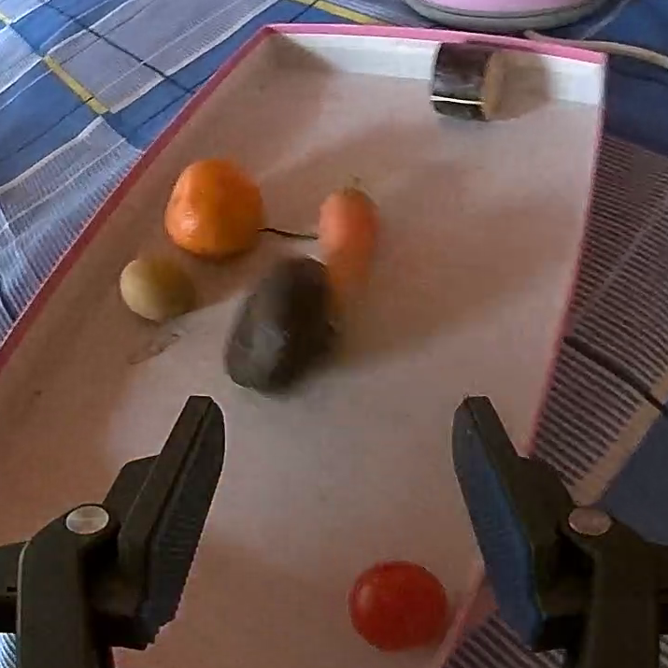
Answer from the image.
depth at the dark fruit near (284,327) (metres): 0.177
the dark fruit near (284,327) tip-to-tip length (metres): 0.047
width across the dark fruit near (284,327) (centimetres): 3.2
